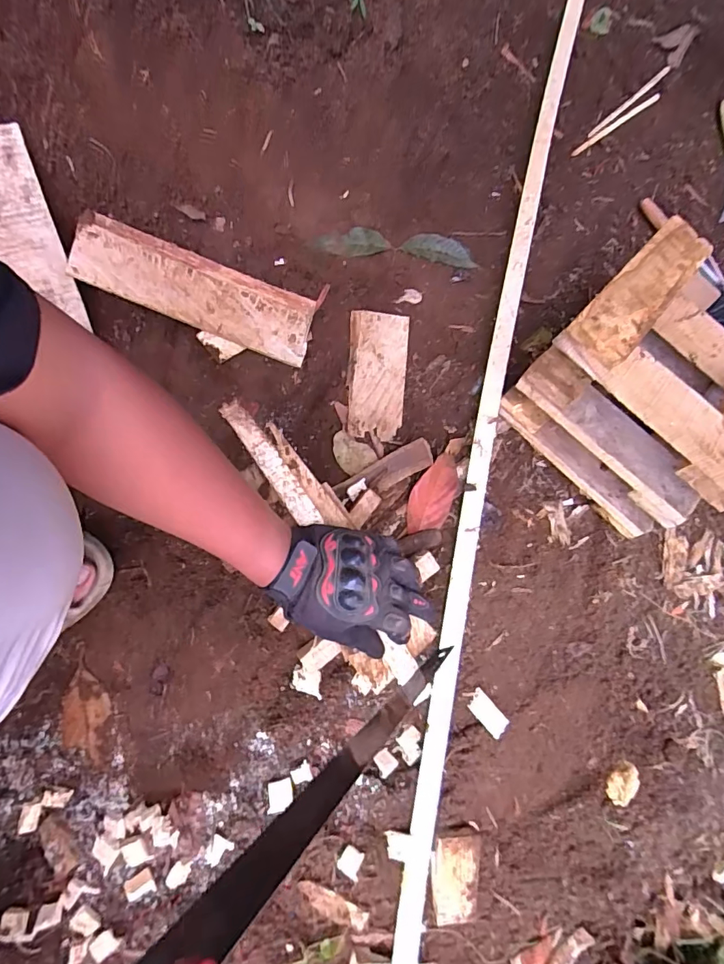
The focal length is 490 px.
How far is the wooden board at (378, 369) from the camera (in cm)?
63.5
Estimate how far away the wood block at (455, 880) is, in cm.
54.5
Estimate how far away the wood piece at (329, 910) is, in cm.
53.1
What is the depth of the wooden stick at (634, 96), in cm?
77.2
